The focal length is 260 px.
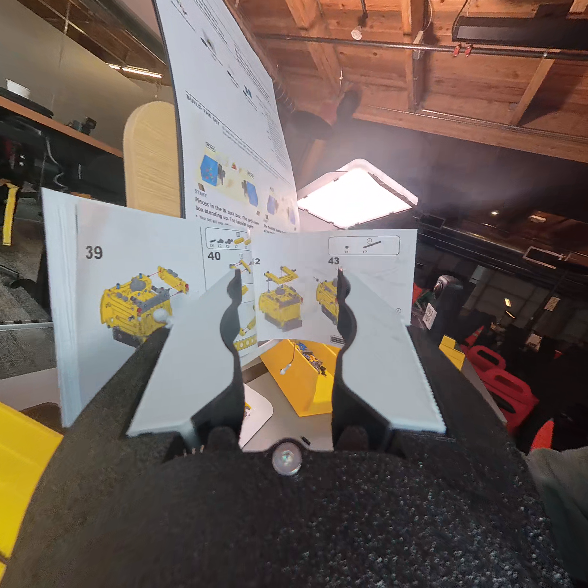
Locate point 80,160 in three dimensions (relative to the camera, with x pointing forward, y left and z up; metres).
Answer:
(1.286, 1.064, 0.666)

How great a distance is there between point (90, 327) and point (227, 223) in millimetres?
159

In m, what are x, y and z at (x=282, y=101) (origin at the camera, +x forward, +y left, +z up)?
(3.860, 0.171, 2.874)

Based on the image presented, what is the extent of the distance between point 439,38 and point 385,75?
3.066 ft

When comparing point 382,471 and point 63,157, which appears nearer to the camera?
point 382,471

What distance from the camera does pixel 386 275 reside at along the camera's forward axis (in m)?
0.25

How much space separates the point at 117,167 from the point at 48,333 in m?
1.03

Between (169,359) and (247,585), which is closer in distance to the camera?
(247,585)

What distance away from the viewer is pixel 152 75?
12.132ft

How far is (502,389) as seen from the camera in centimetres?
111.4

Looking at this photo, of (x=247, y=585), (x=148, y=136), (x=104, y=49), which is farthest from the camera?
(x=104, y=49)

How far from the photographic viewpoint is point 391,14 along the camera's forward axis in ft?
8.95

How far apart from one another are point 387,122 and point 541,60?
70.09 inches

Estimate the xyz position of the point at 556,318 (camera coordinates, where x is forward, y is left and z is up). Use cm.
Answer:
(484.0, -500.8, -47.7)

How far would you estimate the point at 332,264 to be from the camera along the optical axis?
26.1 cm

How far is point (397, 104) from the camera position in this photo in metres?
3.76

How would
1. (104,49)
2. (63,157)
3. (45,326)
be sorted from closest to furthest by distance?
(63,157) < (45,326) < (104,49)

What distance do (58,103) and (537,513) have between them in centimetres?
397.8

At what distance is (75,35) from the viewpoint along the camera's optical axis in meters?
2.68

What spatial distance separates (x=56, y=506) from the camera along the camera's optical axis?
0.05 metres

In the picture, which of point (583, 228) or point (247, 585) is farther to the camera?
point (583, 228)

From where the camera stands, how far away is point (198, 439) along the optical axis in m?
0.06

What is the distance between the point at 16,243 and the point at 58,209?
2.88 m
